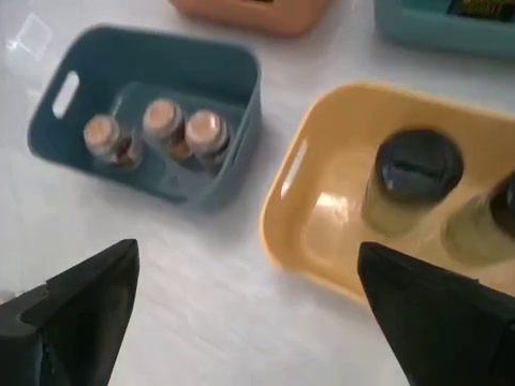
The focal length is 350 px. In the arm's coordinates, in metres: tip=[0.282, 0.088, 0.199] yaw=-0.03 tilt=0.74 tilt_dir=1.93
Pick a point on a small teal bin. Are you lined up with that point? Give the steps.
Small teal bin: pixel (135, 65)
Where the gripper would land, going straight down: (307, 287)
Error right in the picture ≈ -0.158 m
Error up in the picture ≈ 0.230 m
Picture right, in the arm's axes = (cos(yaw), sin(yaw)) = (cos(-0.03), sin(-0.03)) = (1.000, -0.030)
Picture up, in the arm's axes = (-sin(yaw), cos(yaw)) = (0.030, 1.000)
Move = error right · picture right + error up · picture up = -0.158 · (1.000, -0.030) + 0.230 · (0.030, 1.000) = (-0.151, 0.235) m
Goal = tip + move = (0.282, 0.088) + (-0.151, 0.235) = (0.131, 0.323) m
Length of the move = √((-0.151)² + 0.235²) = 0.279 m
Lined up (within 0.02 m)? 0.279 ≥ 0.02, so no
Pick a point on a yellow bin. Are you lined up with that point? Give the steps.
Yellow bin: pixel (314, 228)
Where the gripper would land, going straight down: (307, 287)
Error right in the picture ≈ 0.010 m
Error up in the picture ≈ 0.047 m
Picture right, in the arm's axes = (cos(yaw), sin(yaw)) = (cos(-0.03), sin(-0.03)) = (1.000, -0.030)
Picture up, in the arm's axes = (-sin(yaw), cos(yaw)) = (0.030, 1.000)
Move = error right · picture right + error up · picture up = 0.010 · (1.000, -0.030) + 0.047 · (0.030, 1.000) = (0.011, 0.047) m
Goal = tip + move = (0.282, 0.088) + (0.011, 0.047) = (0.293, 0.135) m
Length of the move = √(0.011² + 0.047²) = 0.048 m
Lined up (within 0.02 m)? 0.048 ≥ 0.02, so no
